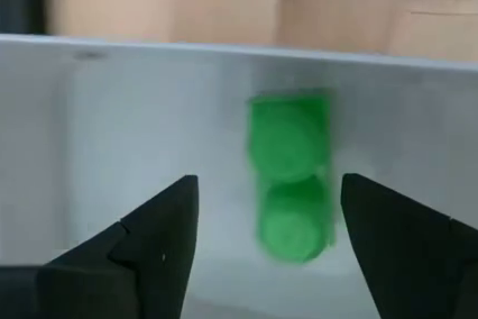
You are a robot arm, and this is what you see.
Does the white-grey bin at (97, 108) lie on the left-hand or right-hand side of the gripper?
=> left
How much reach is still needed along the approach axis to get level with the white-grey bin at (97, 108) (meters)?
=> 0.07 meters
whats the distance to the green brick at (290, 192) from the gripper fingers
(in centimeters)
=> 2 centimeters
